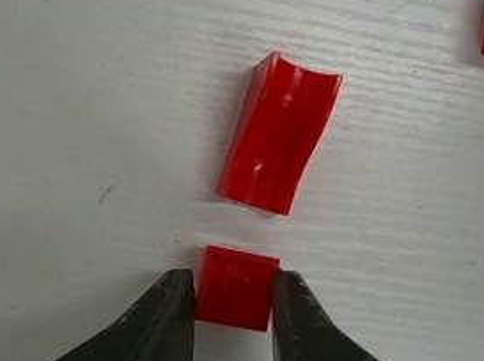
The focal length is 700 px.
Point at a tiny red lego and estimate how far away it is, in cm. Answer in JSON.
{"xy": [236, 285], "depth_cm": 14.9}
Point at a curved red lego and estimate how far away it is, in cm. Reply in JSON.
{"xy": [279, 130], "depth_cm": 14.8}
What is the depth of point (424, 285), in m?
0.170
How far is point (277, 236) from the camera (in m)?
0.162
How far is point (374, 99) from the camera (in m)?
0.165
